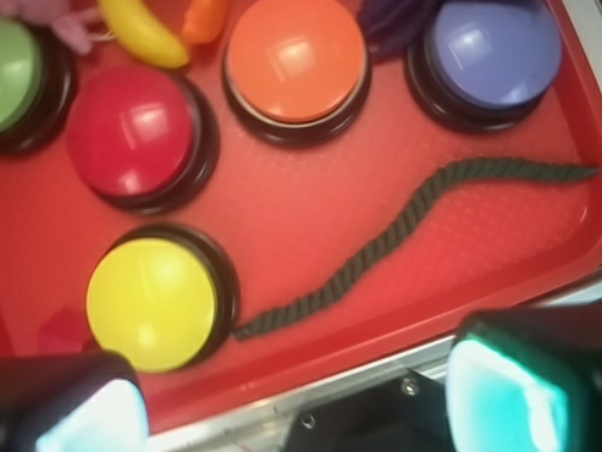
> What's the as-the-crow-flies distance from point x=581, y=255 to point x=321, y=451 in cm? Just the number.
19.0
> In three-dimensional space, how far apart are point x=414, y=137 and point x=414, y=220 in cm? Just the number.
5.2
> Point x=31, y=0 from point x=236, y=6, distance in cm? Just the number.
11.8
